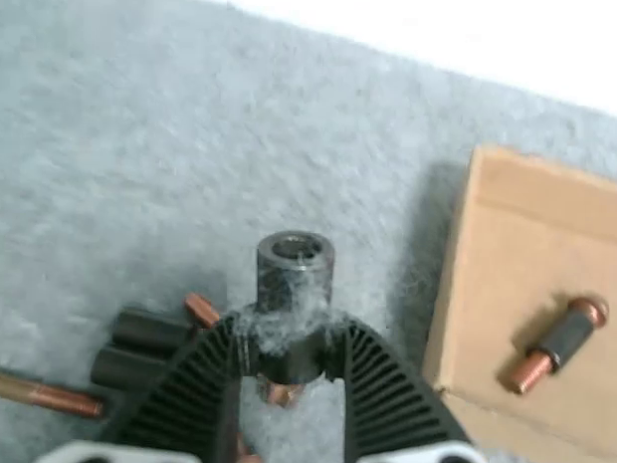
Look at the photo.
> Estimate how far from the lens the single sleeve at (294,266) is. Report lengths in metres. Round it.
0.11
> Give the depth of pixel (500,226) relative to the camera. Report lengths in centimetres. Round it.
28
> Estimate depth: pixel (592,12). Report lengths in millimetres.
327
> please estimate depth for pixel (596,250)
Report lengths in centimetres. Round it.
27
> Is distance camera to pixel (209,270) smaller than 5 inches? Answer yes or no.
no
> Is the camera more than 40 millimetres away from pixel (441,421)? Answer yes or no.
yes
